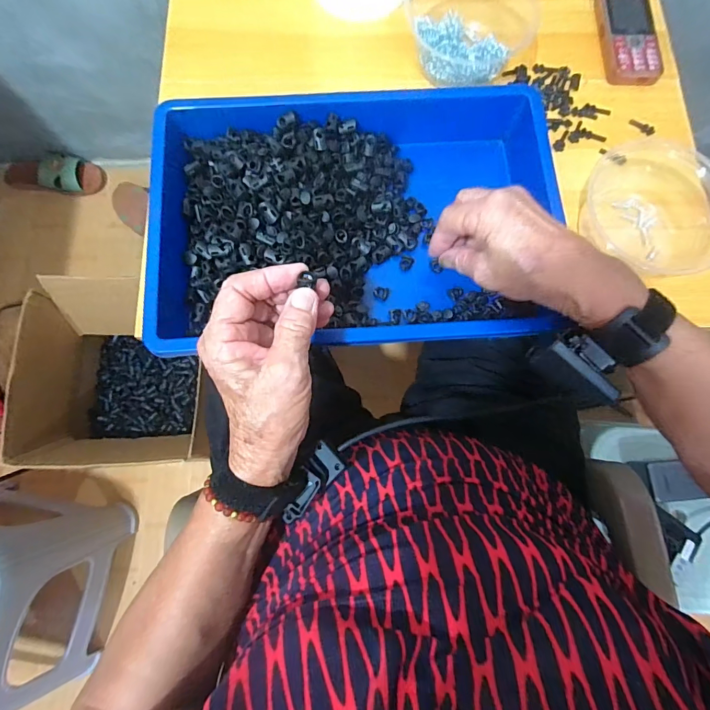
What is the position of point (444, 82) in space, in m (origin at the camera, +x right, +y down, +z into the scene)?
(0.099, -0.300, 0.451)

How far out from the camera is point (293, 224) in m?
0.374

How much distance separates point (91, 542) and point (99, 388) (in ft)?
0.996

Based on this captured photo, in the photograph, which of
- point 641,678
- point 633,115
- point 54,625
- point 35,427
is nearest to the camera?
point 641,678

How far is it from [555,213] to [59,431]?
0.869 m

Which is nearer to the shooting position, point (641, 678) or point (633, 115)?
point (641, 678)

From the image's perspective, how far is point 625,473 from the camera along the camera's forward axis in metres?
0.395

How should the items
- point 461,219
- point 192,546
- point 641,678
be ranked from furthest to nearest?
point 461,219 → point 192,546 → point 641,678

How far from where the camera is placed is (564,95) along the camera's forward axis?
1.539ft

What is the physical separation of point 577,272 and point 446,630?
246 mm

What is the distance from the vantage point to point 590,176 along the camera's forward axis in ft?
1.485

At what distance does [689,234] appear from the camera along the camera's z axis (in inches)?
16.32

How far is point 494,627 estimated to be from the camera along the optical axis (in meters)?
0.235

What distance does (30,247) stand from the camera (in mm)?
1050

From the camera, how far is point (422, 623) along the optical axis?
0.792ft

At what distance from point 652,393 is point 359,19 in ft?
1.724

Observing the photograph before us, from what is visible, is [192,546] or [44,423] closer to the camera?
[192,546]

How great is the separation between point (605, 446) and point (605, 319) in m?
0.416

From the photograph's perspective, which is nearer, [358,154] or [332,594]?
[332,594]

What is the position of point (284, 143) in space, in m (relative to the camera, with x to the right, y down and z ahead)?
(-0.066, -0.199, 0.384)

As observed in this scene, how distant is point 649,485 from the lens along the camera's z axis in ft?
1.858

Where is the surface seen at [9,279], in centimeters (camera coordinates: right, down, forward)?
(-84.7, -18.5, 100.3)

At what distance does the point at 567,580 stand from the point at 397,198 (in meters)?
0.345
